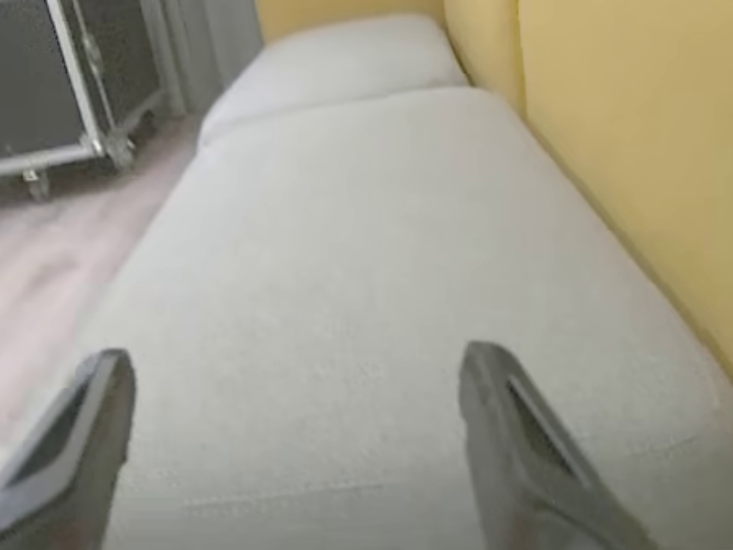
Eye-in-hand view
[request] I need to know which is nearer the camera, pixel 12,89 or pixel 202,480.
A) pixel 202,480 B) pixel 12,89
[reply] A
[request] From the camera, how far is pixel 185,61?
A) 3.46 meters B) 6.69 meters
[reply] A
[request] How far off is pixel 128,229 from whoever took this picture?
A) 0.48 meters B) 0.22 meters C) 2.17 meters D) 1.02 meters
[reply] C
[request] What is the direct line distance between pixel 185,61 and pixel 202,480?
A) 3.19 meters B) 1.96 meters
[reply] A
